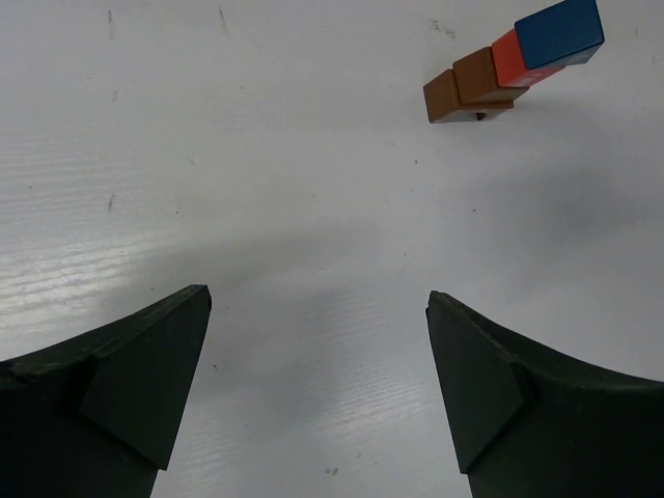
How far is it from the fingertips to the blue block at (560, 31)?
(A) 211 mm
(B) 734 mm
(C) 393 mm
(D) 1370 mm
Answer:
(A)
